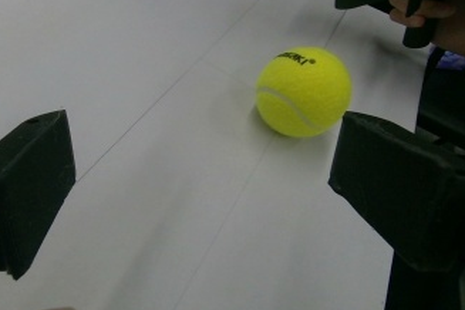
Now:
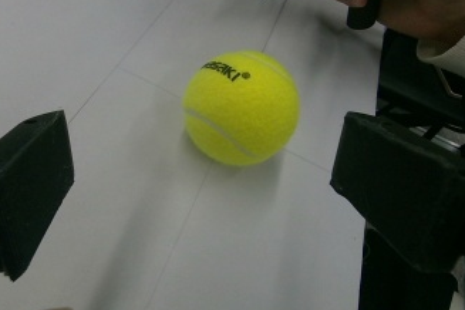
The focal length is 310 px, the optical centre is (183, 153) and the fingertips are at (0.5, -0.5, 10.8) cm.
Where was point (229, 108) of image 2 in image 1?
[297, 84]
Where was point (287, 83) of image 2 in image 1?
[344, 70]
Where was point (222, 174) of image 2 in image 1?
[282, 145]
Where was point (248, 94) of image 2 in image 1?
[313, 75]
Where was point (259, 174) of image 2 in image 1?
[316, 145]
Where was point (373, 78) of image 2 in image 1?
[419, 92]
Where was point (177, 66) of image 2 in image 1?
[246, 63]
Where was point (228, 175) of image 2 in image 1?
[288, 146]
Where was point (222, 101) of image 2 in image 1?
[292, 79]
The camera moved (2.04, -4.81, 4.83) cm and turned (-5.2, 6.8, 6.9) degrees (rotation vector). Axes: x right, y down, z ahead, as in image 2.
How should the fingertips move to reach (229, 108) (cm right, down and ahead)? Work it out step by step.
Match in image 1: (297, 84)
Lens distortion: small
With the camera's turn undone = (297, 84) rotated by (5.2, -6.8, -6.9) degrees = (249, 46)
Shift in y = 46 - 108 = -62 px
Pixels from centre = 46 - 153 = -107 px
Depth = (focal length * move down - pixels from centre * move ahead) / shift = (310 * (-4.81) - (-107) * 4.83) / (-62) = (-1491.1 - (-516.81)) / (-62) = -974.29 / (-62) = 15.7 cm
Right of the camera = (x - centre x) * depth / focal length = (229 - 183) * 15.7 / 310 = 2.3 cm
Down from the camera = (y - centre y) * depth / focal length = (108 - 153) * 15.7 / 310 = -2.3 cm
Offset = (right, down, depth) - fingertips = (2.3, -2.3, 15.7) - (0.5, -0.5, 10.8) = (1.8, -1.8, 4.9) cm
Between the fingers? no
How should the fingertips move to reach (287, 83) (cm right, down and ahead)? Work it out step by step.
Match in image 1: (344, 70)
Lens distortion: small
With the camera's turn undone = (344, 70) rotated by (5.2, -6.8, -6.9) degrees = (292, 28)
Shift in y = 28 - 83 = -55 px
Pixels from centre = 28 - 153 = -125 px
Depth = (focal length * move down - pixels from centre * move ahead) / shift = (310 * (-4.81) - (-125) * 4.83) / (-55) = (-1491.1 - (-603.75)) / (-55) = -887.35 / (-55) = 16.1 cm
Right of the camera = (x - centre x) * depth / focal length = (287 - 183) * 16.1 / 310 = 5.4 cm
Down from the camera = (y - centre y) * depth / focal length = (83 - 153) * 16.1 / 310 = -3.6 cm
Offset = (right, down, depth) - fingertips = (5.4, -3.6, 16.1) - (0.5, -0.5, 10.8) = (4.9, -3.1, 5.3) cm
Between the fingers? no
